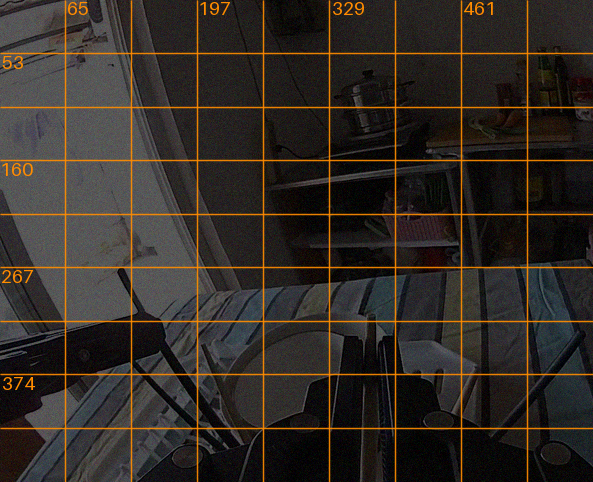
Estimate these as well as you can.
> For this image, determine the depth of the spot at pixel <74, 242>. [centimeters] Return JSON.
{"answer_cm": 308.9}
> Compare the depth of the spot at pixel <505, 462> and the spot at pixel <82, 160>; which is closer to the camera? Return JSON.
{"answer": "spot at pixel <505, 462>"}
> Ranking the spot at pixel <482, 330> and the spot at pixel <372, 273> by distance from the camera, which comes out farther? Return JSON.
{"answer": "spot at pixel <372, 273>"}
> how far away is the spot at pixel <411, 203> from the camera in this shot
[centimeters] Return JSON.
{"answer_cm": 117.3}
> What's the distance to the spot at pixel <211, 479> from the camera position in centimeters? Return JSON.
{"answer_cm": 6.5}
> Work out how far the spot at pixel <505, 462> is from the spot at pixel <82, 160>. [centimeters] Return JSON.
{"answer_cm": 296.9}
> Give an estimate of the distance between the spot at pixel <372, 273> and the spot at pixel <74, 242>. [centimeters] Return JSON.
{"answer_cm": 289.2}
